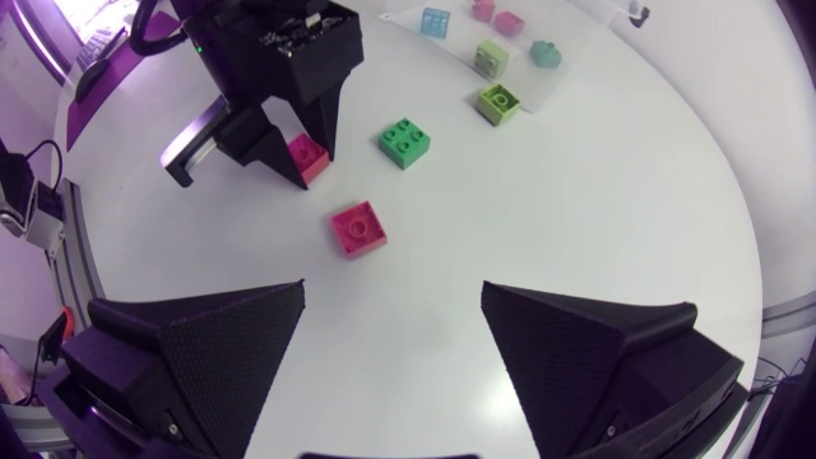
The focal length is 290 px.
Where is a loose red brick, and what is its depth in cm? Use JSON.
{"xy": [357, 228], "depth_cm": 21.3}
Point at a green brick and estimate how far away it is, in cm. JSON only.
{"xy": [404, 140], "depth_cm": 23.5}
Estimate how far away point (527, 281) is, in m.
0.216
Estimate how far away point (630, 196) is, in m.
0.244
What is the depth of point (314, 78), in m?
0.108
